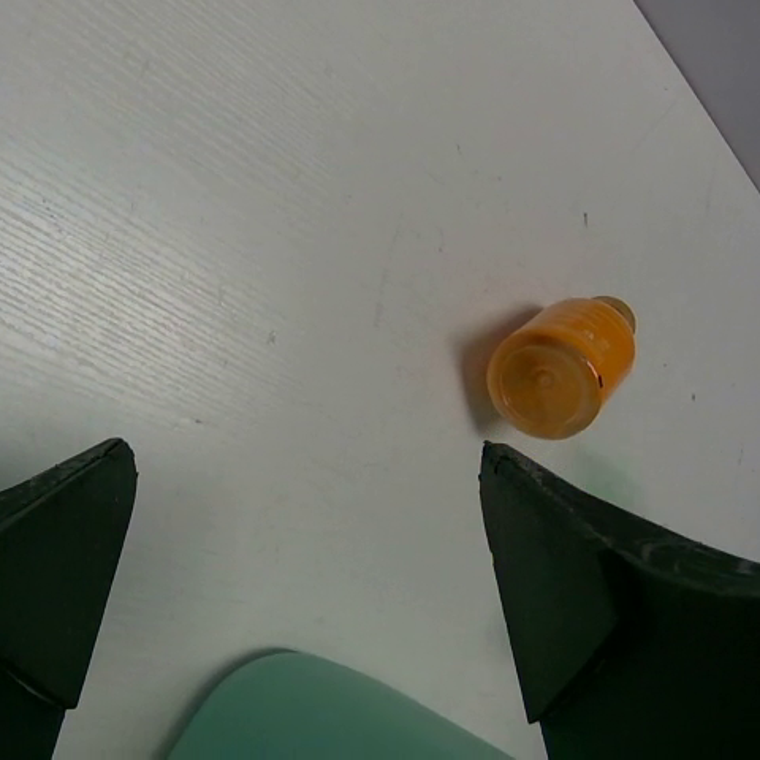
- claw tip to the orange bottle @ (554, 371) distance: 22.6 centimeters.
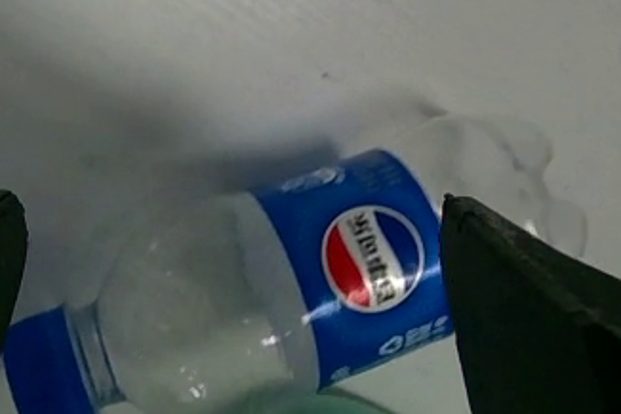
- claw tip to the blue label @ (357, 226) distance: 5.2 centimeters.
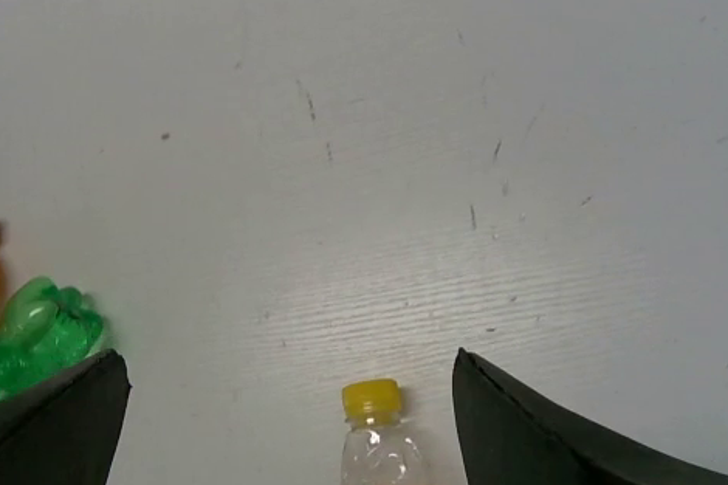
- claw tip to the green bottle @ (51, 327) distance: 29.7 centimeters.
